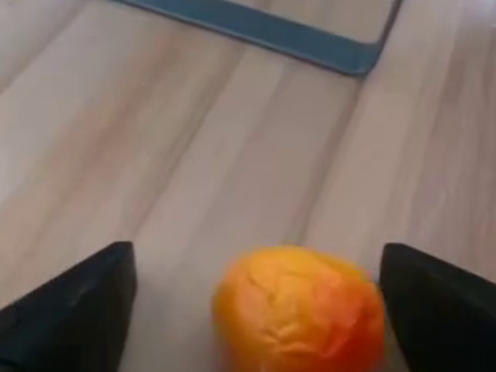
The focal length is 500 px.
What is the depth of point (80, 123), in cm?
11.9
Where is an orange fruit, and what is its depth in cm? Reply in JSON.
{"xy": [298, 302], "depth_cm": 8.9}
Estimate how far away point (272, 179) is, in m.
0.115
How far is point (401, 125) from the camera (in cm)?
12.4
